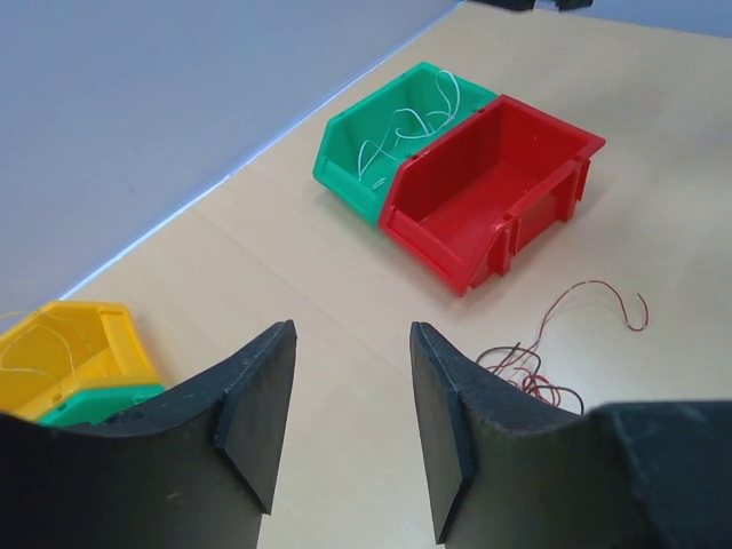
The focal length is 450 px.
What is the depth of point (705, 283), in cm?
36.9
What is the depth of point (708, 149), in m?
0.454
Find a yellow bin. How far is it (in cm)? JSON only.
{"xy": [72, 348], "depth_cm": 43.6}
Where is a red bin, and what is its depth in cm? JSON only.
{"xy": [482, 191], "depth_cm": 47.9}
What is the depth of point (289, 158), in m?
0.598
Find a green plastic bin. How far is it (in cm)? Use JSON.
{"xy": [382, 120], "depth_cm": 51.8}
